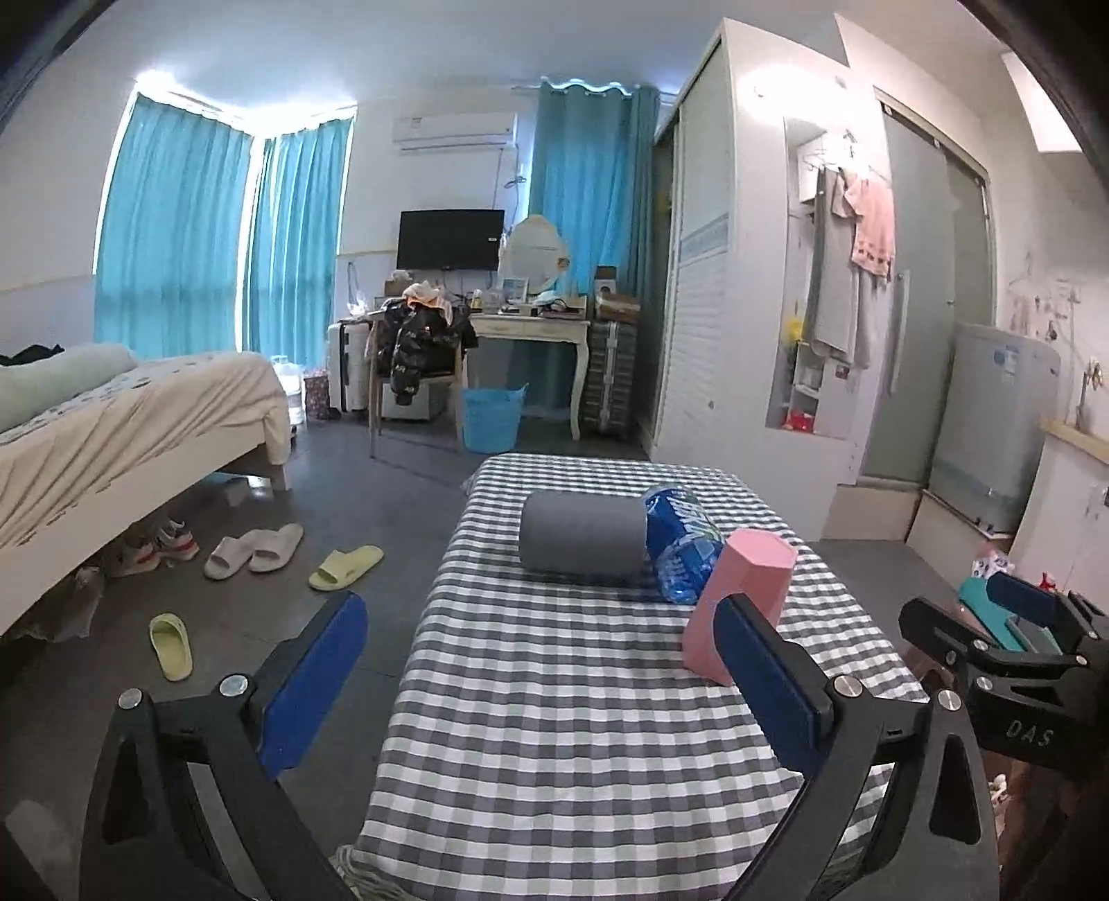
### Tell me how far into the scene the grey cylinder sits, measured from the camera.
13.4 in, roughly.

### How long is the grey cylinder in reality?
I make the grey cylinder about 4.0 in.

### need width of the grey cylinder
Probably around 2.7 in.

